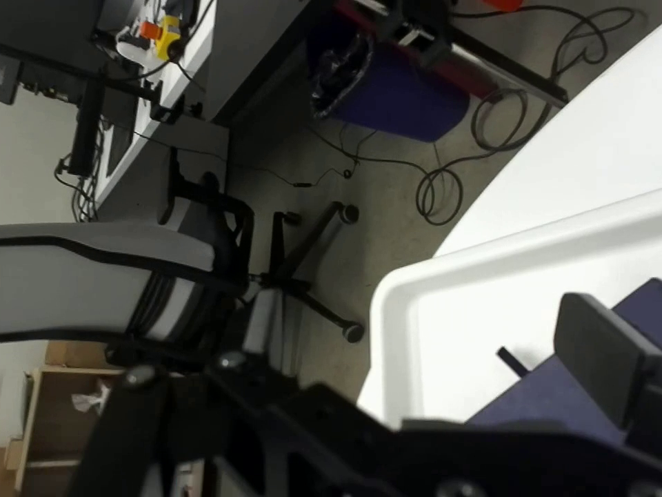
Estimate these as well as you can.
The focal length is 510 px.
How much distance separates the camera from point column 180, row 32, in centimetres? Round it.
126 cm
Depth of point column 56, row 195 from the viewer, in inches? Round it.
108 in
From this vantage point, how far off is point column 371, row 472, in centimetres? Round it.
8 cm
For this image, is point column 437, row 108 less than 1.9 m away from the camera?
yes
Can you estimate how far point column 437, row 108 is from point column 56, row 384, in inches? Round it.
90 in
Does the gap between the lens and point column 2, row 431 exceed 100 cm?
yes
